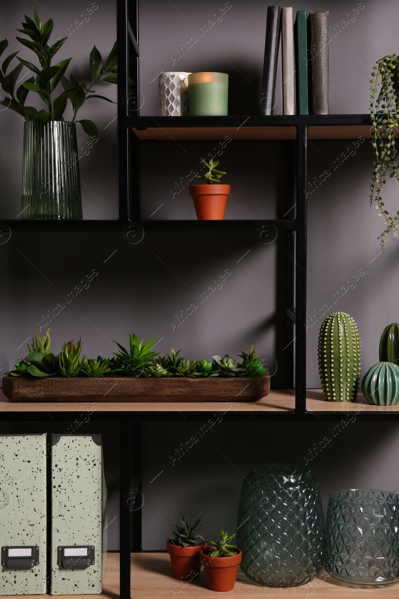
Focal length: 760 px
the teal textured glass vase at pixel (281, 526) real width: 18 centimetres
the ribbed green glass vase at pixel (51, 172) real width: 12 centimetres
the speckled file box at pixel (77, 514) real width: 10 centimetres
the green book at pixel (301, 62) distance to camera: 151 centimetres
